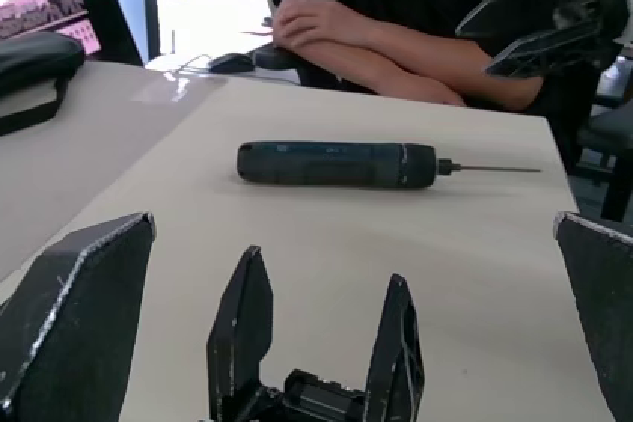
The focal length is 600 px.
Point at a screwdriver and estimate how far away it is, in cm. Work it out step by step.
Location: (392, 166)
Opposite edges: (388, 187), (389, 143)
Apparent size = √((389 - 388)² + (187 - 143)²) = 44 px
True size ≈ 3.8 cm
Distance from the camera = focal length × true size / apparent size = 600 × 3.8 / 44 = 51.8 cm
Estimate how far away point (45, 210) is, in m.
0.480
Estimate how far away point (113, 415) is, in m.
0.084
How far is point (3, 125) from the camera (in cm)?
59.0
